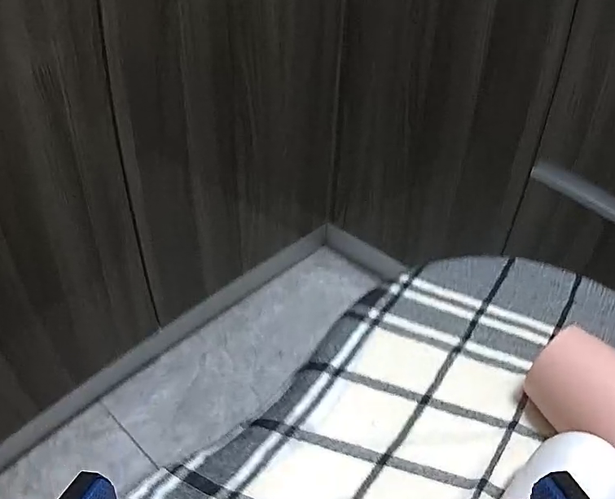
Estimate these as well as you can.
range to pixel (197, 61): 65.7 cm
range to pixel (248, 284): 101.3 cm
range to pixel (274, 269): 105.7 cm
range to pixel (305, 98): 86.6 cm
